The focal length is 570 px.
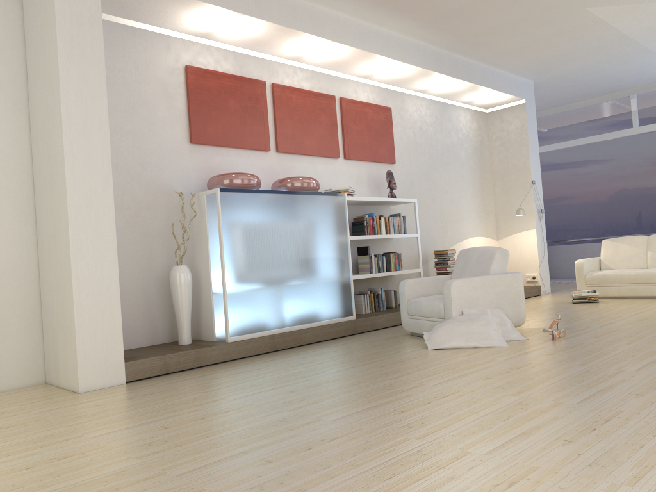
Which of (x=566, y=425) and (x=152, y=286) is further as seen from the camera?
(x=152, y=286)

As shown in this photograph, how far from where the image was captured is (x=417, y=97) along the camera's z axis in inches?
334

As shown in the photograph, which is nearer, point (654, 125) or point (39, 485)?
point (39, 485)

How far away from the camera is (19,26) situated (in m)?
4.70

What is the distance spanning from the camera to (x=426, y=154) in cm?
854

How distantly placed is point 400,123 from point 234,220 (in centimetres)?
380

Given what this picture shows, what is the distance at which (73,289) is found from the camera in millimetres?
4156

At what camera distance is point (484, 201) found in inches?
378

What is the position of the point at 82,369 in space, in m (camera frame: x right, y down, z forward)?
(-1.80, 0.91, 4.16)

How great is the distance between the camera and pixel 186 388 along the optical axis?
404 centimetres

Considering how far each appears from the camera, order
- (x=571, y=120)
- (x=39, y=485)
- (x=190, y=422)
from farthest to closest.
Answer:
(x=571, y=120), (x=190, y=422), (x=39, y=485)

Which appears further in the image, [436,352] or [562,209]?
[562,209]

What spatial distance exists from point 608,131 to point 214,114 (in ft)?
42.6

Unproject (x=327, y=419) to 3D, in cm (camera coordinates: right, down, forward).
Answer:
(-1, 92, 299)

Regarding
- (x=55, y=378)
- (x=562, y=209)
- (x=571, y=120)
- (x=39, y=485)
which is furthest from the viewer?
(x=562, y=209)

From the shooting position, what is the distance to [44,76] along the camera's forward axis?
14.5ft

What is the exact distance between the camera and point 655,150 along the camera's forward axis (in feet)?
49.8

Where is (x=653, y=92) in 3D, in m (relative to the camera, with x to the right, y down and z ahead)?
(6.08, -2.86, 10.60)

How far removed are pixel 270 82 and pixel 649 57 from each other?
613cm

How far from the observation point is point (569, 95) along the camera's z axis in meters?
10.7

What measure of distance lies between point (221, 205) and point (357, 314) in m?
2.37

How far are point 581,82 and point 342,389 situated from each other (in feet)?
27.8

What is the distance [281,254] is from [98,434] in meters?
2.82
